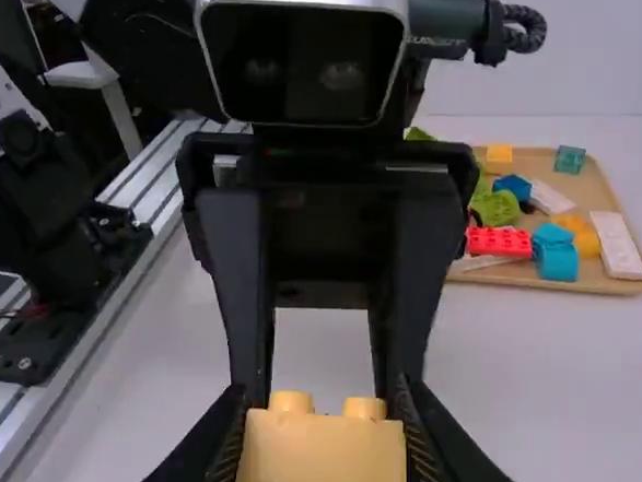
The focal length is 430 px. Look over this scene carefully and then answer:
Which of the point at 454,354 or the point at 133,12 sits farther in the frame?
the point at 454,354

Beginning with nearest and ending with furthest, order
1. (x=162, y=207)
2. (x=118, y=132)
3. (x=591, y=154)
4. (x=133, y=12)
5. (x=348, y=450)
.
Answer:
(x=348, y=450) < (x=133, y=12) < (x=162, y=207) < (x=591, y=154) < (x=118, y=132)

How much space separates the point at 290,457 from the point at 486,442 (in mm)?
293

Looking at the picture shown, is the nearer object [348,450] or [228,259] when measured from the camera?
[348,450]

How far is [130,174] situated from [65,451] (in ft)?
1.213

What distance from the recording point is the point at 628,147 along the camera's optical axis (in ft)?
2.002

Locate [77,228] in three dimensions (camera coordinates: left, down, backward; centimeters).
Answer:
(21.2, -1.0, -37.2)

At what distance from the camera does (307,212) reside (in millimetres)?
138

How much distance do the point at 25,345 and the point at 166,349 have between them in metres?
0.114

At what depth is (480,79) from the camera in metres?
0.689

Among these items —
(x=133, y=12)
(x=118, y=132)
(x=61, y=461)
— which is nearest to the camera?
(x=133, y=12)

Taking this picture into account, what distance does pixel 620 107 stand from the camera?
2.217 feet

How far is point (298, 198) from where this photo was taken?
0.133m

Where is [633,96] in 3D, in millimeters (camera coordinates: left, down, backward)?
(-490, -226, -663)

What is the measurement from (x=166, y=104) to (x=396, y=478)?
7.46 inches

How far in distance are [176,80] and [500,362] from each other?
33.3 cm

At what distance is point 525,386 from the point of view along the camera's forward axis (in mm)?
349

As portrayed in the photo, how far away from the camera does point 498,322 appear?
39.9 centimetres

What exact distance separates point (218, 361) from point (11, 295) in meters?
0.213

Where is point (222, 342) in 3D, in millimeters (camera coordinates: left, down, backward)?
(94, 98, -411)

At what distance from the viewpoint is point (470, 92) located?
2.316 feet

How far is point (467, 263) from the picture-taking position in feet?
1.457

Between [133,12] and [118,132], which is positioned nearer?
[133,12]
